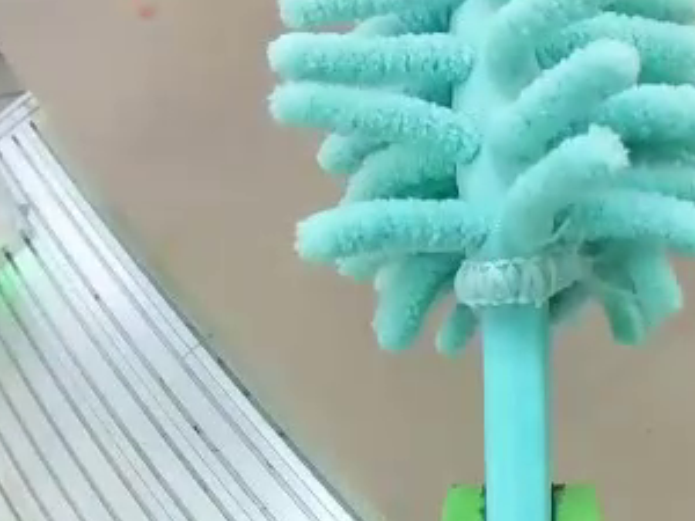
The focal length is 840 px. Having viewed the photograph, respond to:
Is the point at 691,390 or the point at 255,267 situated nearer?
the point at 691,390

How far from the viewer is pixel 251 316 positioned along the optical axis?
0.699m

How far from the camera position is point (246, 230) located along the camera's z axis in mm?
746

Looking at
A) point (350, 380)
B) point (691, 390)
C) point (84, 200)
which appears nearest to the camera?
point (691, 390)

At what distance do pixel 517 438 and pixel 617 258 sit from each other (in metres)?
0.030

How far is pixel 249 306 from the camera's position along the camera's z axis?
705 millimetres

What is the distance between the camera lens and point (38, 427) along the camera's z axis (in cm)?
85.1

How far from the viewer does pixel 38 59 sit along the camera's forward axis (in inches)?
36.88

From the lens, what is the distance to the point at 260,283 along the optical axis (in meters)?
0.713

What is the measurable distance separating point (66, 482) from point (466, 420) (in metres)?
0.443

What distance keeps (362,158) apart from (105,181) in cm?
73.4

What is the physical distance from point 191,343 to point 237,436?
12.0 centimetres

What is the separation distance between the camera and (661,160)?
10.9 centimetres

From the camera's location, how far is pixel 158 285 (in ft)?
2.992

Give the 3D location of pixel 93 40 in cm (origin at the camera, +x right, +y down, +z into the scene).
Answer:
(-30.0, -25.6, 93.0)

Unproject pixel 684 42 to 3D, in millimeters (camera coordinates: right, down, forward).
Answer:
(46, -31, 107)

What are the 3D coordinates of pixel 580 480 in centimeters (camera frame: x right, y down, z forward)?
(16.6, 15.9, 57.4)

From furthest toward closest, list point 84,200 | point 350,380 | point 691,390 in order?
point 84,200 → point 350,380 → point 691,390

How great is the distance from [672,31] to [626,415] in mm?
532

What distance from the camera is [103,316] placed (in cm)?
90.7

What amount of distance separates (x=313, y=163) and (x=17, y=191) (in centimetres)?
47.7

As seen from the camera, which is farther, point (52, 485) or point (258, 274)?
point (52, 485)

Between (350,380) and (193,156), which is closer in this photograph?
(350,380)
